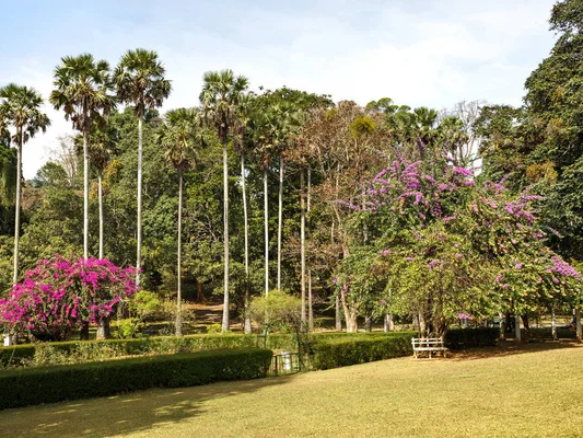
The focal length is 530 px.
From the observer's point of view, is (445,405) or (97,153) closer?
(445,405)

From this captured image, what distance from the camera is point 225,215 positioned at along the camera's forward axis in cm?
3558

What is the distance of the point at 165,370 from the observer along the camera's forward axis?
1665cm

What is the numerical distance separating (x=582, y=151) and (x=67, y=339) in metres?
28.4

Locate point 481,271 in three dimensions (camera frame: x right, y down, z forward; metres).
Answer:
(6.99, 1.91, 19.58)

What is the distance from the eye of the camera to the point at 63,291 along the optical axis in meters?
26.2

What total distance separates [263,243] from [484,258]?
2792 cm

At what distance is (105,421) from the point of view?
11112 mm

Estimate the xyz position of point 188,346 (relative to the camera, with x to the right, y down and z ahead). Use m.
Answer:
(-4.84, 5.99, 24.84)

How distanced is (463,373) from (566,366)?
2.65 m

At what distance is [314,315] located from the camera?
163ft

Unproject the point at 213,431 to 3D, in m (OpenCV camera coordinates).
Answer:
(-1.37, 3.75, 9.31)

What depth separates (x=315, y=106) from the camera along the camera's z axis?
43.5 meters

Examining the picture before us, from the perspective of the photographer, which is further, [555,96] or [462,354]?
[555,96]

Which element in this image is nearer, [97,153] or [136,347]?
[136,347]

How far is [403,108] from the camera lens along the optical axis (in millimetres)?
47338

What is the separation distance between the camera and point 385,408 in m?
10.2

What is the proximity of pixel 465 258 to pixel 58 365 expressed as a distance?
14509 mm

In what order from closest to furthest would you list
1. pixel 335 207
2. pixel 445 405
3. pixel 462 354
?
pixel 445 405
pixel 462 354
pixel 335 207

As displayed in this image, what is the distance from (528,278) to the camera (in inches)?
764

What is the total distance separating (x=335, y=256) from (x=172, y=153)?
14.0m

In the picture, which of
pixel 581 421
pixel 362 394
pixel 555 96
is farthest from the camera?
pixel 555 96

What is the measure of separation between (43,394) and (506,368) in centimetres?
1312
